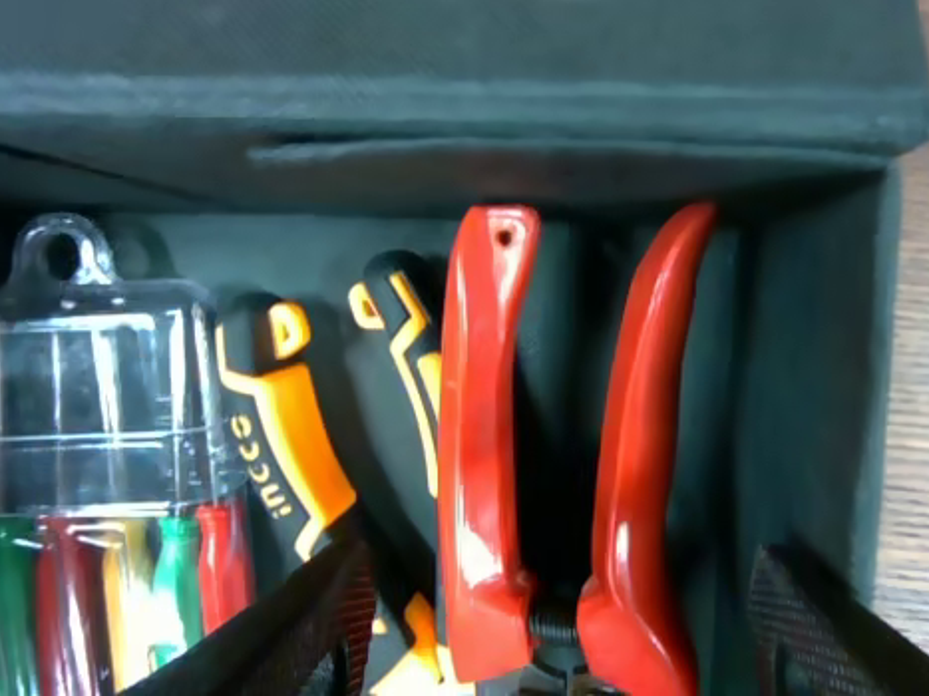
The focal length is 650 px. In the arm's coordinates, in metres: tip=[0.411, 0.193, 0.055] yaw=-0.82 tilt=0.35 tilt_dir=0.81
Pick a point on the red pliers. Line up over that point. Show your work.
Red pliers: at (633, 639)
Spot straight below the gripper: (567, 492)
Error right in the image ≈ 0.012 m
Error up in the image ≈ -0.017 m
Image right, in the arm's axes = (cos(yaw), sin(yaw)) = (cos(-0.82), sin(-0.82)) = (0.682, -0.731)
Image up, in the arm's axes = (-sin(yaw), cos(yaw)) = (0.731, 0.682)
Move = error right · image right + error up · image up = 0.012 · (0.682, -0.731) + (-0.017) · (0.731, 0.682) = (-0.004, -0.020) m
Target = tip + move = (0.411, 0.193) + (-0.004, -0.020) = (0.407, 0.173) m
Length of the move = √((-0.004)² + (-0.020)²) = 0.02040 m
Already lined up (within 0.02 m)? 0.02040 ≥ 0.02, so no
